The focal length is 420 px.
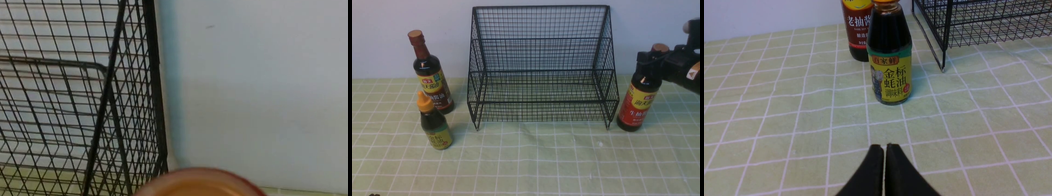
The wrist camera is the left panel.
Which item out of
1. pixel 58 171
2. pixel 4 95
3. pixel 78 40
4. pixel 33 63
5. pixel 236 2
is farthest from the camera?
pixel 58 171

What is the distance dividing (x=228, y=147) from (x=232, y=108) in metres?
0.046

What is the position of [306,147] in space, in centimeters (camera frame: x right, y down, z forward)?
(10.8, 4.1, 34.1)

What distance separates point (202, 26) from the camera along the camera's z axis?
28.5cm

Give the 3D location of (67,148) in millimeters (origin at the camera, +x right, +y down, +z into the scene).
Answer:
(-103, 49, 408)

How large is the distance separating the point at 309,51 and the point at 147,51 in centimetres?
11.1

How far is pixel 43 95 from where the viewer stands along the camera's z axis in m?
0.368

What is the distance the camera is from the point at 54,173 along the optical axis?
1.368ft

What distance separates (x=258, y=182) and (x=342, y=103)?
4.62 inches

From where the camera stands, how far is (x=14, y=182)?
1.339 ft

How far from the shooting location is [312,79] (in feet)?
0.969

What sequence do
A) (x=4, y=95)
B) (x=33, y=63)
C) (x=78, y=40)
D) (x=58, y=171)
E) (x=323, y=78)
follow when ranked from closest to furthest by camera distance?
(x=323, y=78), (x=78, y=40), (x=33, y=63), (x=4, y=95), (x=58, y=171)

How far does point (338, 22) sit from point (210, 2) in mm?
81

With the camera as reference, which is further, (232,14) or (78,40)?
(78,40)

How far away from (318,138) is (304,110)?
0.108 ft

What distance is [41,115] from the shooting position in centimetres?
38.8

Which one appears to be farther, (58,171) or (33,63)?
(58,171)

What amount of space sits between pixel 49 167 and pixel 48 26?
0.160 metres

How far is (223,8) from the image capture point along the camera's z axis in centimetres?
27.3

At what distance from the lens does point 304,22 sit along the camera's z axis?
0.880 ft

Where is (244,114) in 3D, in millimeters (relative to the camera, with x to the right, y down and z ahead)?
(56, 13, 329)

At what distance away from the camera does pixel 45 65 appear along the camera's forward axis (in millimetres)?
342

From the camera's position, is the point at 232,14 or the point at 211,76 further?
the point at 211,76
